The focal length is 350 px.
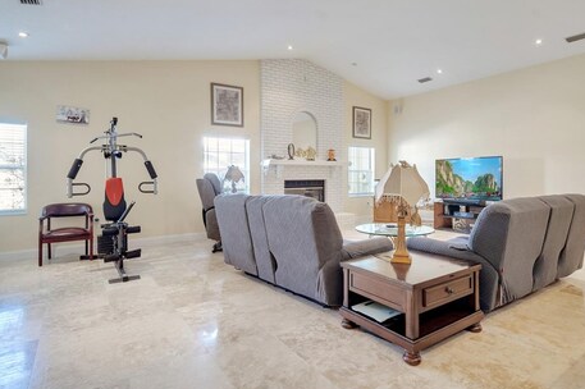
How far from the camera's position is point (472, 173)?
251 inches

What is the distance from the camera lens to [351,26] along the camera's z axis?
4997 mm

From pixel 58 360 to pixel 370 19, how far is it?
4900mm

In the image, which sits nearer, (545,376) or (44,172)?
(545,376)

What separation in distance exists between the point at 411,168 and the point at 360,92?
6.09m

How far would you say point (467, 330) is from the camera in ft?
8.10

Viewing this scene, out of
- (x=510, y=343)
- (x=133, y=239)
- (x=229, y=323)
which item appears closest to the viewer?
(x=510, y=343)

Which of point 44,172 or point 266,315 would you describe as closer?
point 266,315

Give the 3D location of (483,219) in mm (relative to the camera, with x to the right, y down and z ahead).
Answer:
(1441, 183, 2533)

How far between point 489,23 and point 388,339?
4.50 metres

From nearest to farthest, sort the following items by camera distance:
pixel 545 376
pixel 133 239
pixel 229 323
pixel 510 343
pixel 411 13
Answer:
pixel 545 376 < pixel 510 343 < pixel 229 323 < pixel 411 13 < pixel 133 239

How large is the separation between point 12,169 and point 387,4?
5420 millimetres

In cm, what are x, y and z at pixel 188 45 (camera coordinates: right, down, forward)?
(-151, -222, 521)

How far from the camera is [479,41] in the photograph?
16.4ft

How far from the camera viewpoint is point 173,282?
3918 millimetres

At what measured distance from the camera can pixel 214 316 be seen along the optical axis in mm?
2937

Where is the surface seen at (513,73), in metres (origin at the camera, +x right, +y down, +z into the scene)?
(4.03, -2.20, 5.86)

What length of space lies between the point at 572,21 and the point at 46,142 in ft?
23.9

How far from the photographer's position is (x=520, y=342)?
227 cm

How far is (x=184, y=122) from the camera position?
6.06 meters

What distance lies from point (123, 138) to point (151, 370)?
4374mm

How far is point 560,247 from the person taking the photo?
3134mm

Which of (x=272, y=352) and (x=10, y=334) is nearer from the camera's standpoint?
(x=272, y=352)
